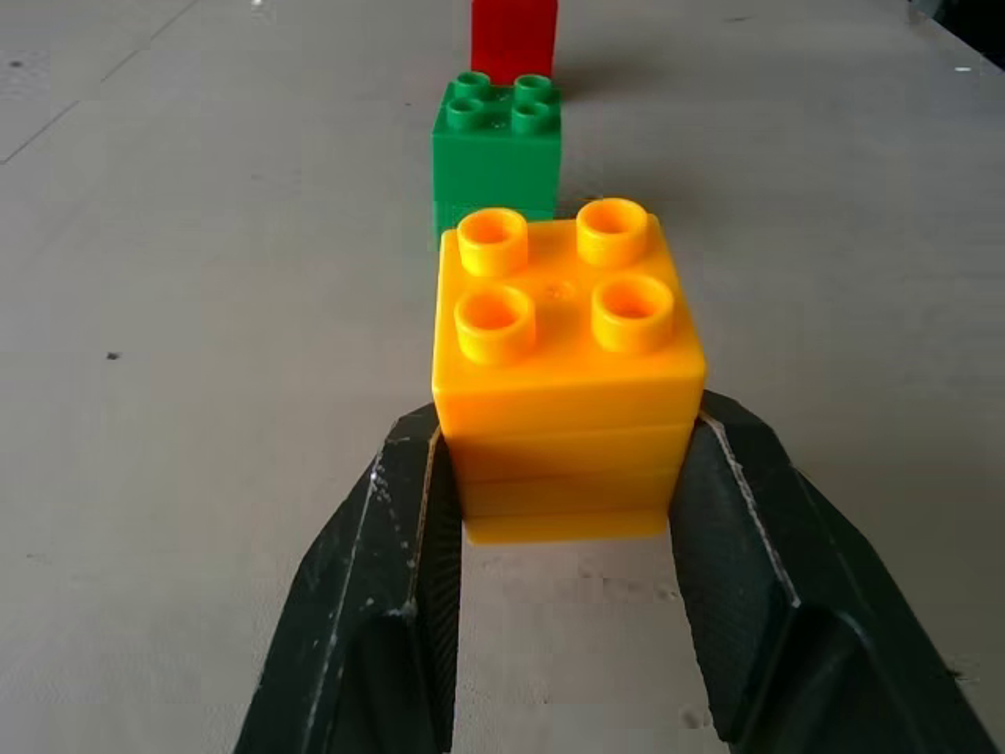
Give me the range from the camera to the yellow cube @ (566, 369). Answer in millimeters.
About 74 mm
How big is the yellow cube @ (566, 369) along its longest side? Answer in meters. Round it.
About 0.05 m
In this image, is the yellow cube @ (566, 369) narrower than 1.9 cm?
No
